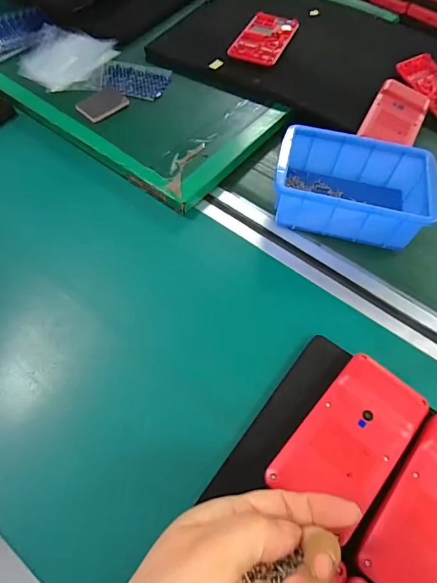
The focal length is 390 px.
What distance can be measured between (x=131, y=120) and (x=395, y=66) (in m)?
0.344

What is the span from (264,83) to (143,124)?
0.520ft

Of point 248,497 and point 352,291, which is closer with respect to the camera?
point 248,497

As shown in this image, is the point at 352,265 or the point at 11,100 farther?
the point at 11,100

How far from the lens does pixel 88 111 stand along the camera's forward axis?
1.436ft

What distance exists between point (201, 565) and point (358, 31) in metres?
0.636

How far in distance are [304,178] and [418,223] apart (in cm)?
12.9

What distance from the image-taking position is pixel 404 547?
0.236 meters

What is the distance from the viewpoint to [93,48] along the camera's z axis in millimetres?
501

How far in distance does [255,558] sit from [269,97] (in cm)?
45.9

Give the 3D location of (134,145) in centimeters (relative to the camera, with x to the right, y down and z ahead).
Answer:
(-9.1, -16.0, 42.1)

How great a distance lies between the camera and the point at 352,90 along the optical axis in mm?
469

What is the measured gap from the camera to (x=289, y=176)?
0.418 metres

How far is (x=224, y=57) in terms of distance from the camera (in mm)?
486

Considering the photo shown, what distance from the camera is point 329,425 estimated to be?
0.268 m

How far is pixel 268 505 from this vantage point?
0.676ft

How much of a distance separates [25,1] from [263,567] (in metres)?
0.701

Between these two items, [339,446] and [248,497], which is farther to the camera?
[339,446]

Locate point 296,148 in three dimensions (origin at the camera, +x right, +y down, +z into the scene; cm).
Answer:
(8.2, -15.2, 40.8)

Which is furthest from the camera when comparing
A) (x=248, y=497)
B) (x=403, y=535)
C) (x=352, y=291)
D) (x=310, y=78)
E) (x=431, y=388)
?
(x=310, y=78)

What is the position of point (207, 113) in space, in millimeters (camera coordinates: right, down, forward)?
(-12, -208, 452)

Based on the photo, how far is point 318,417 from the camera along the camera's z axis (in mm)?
270

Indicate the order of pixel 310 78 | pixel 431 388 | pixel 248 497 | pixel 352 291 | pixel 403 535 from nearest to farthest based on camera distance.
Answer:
pixel 248 497 → pixel 403 535 → pixel 431 388 → pixel 352 291 → pixel 310 78
